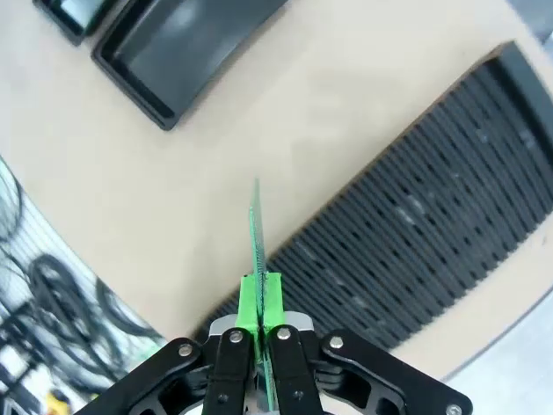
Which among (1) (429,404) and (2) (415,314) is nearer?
(1) (429,404)

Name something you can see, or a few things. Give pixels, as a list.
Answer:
- BCB [258,226]

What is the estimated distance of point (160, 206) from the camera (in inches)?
13.38

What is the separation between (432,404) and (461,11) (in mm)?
332

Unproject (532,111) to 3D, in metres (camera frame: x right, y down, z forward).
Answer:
(0.234, -0.090, 0.215)

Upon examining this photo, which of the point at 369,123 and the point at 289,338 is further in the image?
the point at 369,123

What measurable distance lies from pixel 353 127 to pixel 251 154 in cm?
10.2

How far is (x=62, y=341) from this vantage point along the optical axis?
2.043 feet

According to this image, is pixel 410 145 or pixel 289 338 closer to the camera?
pixel 289 338

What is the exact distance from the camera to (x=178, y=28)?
0.920 feet

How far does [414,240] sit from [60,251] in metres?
0.670

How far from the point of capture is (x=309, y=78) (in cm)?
28.1

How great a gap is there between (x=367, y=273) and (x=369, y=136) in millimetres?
134

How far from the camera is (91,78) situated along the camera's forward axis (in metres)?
0.309

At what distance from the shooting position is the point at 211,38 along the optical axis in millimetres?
279

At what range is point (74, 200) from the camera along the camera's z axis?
357 millimetres

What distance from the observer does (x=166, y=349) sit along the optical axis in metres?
0.096

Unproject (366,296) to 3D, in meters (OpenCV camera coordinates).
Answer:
(0.092, 0.091, 0.310)
